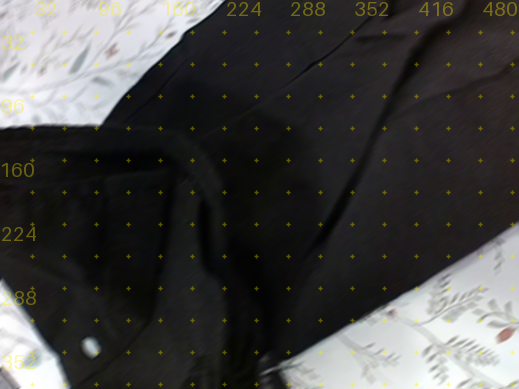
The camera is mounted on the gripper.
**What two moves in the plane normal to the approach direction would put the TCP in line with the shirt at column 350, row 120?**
Getting the TCP in line with the shirt at column 350, row 120 takes 68 mm to the right and 26 mm up.

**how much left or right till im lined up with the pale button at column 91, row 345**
The off-center distance of the pale button at column 91, row 345 from the gripper centerline is 99 mm to the left.

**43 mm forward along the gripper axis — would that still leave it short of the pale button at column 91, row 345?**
yes

